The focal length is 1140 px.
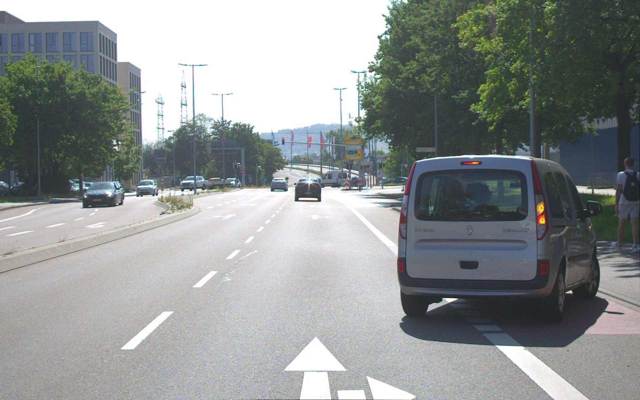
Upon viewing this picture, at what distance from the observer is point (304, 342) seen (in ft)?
35.7

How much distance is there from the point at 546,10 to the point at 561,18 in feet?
2.84

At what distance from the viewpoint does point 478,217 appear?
39.0ft

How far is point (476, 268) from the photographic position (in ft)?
38.9

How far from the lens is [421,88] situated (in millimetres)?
68108

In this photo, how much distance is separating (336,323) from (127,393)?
4338 millimetres

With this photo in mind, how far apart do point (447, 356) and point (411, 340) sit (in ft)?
3.56

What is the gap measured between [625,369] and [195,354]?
3638 mm

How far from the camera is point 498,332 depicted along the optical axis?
1147cm

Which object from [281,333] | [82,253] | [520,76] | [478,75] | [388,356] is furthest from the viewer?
[478,75]

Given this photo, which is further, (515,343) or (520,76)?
(520,76)

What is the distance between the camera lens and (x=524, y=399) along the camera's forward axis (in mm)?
7958

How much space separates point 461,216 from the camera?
468 inches

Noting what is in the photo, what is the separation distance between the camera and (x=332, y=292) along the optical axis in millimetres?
15381

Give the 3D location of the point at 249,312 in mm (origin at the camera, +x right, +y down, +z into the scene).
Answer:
(-784, 1325, 13066)

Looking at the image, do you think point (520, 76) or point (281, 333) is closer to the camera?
point (281, 333)

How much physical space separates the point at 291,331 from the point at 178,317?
170cm

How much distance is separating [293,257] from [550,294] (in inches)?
445

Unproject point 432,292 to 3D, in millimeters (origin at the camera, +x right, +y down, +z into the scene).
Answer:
(1196, 1000, 11901)

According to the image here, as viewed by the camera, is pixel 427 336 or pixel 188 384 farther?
pixel 427 336

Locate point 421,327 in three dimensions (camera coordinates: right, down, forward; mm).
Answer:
(1072, 1362, 11861)

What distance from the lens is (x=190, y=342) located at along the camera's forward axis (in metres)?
10.6

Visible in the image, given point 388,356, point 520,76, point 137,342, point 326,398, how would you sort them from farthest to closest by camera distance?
point 520,76 > point 137,342 > point 388,356 > point 326,398
